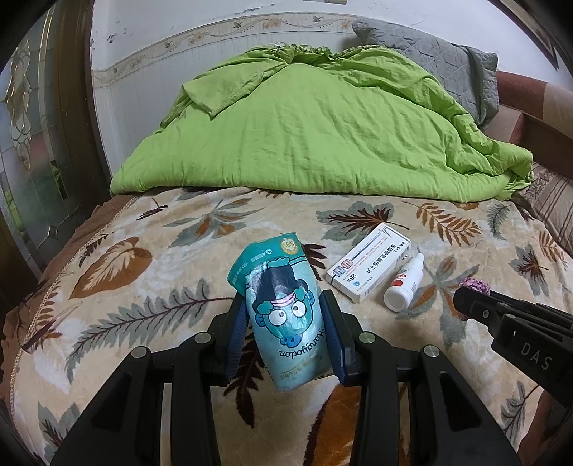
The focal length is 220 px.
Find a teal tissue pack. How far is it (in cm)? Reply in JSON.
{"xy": [273, 274], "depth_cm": 10.7}
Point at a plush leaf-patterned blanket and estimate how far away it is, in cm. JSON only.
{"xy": [148, 282], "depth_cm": 24.8}
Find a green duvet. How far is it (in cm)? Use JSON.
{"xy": [297, 118], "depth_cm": 44.1}
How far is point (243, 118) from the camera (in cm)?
44.2
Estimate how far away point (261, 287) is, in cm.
10.4
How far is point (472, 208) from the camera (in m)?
0.39
